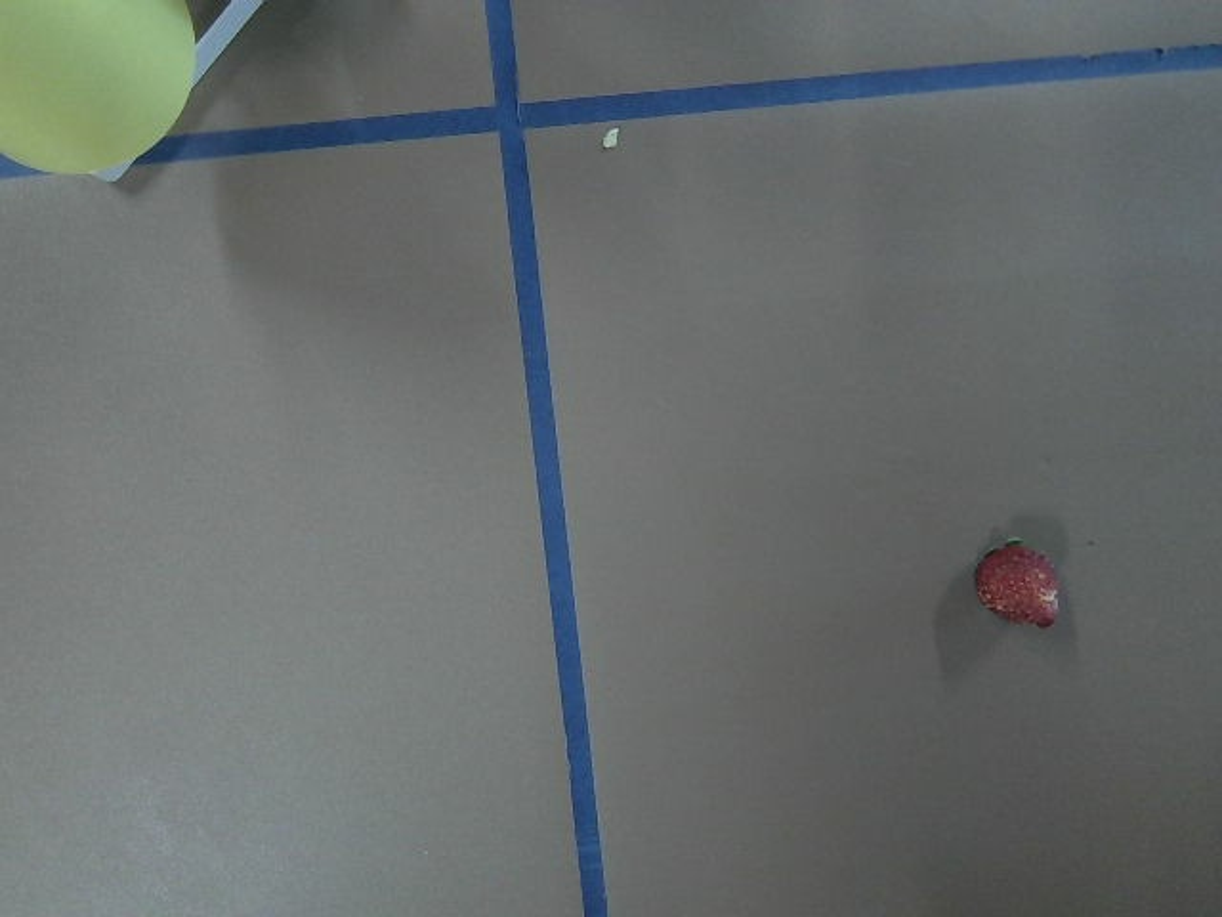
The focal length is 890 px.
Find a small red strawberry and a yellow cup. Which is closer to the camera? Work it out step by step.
Small red strawberry: at (1016, 577), depth ≈ 34.4 cm
Yellow cup: at (96, 71), depth ≈ 23.8 cm
Depths: 23.8 < 34.4
Closer: yellow cup
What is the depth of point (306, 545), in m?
0.357
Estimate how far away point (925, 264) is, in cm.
36.0
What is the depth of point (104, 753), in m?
0.359
